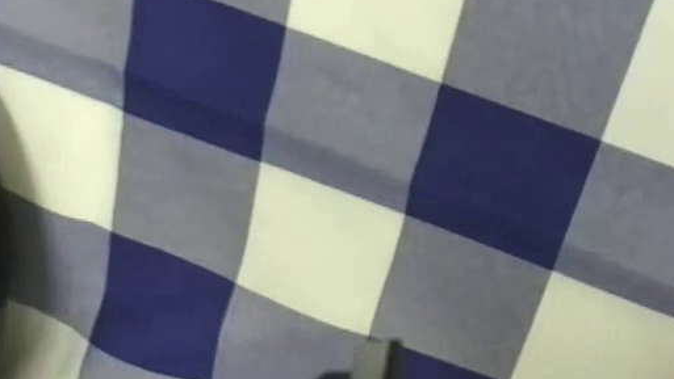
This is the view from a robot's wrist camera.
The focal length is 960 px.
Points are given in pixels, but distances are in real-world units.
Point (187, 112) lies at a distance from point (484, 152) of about 89 millimetres.
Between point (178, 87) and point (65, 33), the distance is 37 millimetres.
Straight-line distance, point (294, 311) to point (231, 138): 57 millimetres.
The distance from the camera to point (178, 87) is 290 millimetres.
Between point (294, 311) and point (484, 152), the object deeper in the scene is point (294, 311).
